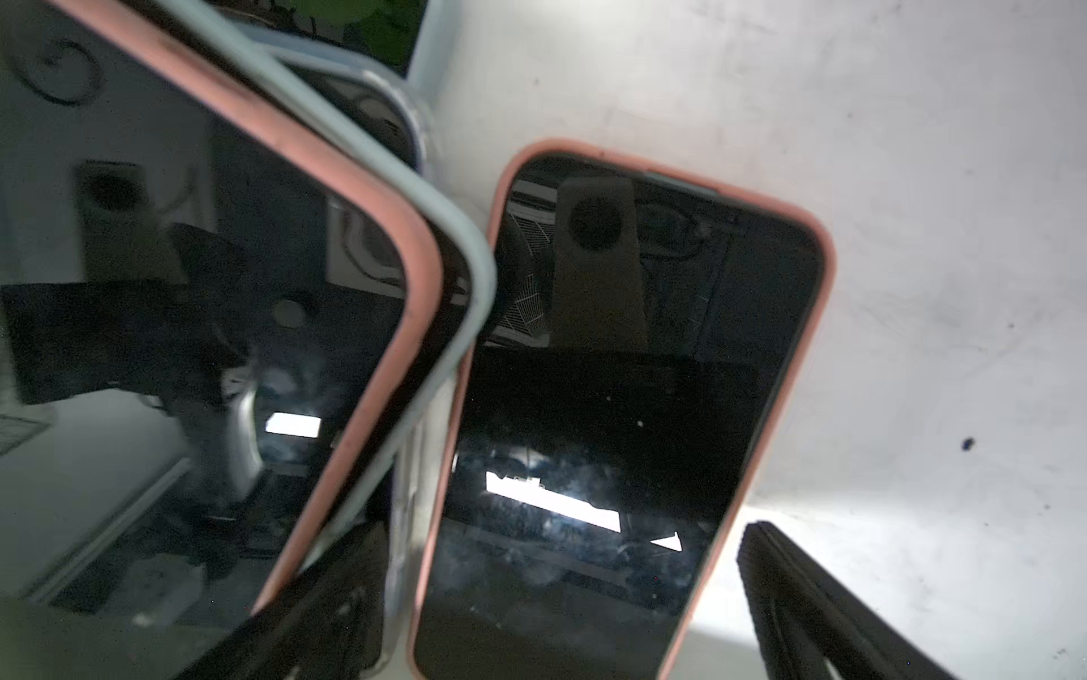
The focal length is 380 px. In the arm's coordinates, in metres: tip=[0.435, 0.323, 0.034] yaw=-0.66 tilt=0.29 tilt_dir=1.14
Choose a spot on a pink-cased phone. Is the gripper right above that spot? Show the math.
Pink-cased phone: at (617, 413)
Spot straight below the gripper: (559, 517)
Gap right in the image: about 0.015 m
Gap up in the image: about 0.029 m
Image right, in the arm's axes = (cos(yaw), sin(yaw)) = (cos(-0.66), sin(-0.66)) = (0.790, -0.613)
Image up, in the arm's axes = (-sin(yaw), cos(yaw)) = (0.613, 0.790)
Move = gap right * image right + gap up * image up = 0.015 * (0.790, -0.613) + 0.029 * (0.613, 0.790) = (0.030, 0.014) m
New position = tip + move = (0.435, 0.323) + (0.030, 0.014) = (0.465, 0.337) m
Length of the move = sqrt(0.030^2 + 0.014^2) = 0.033 m
Lined up (within 0.02 m)? 0.033 >= 0.02, so no
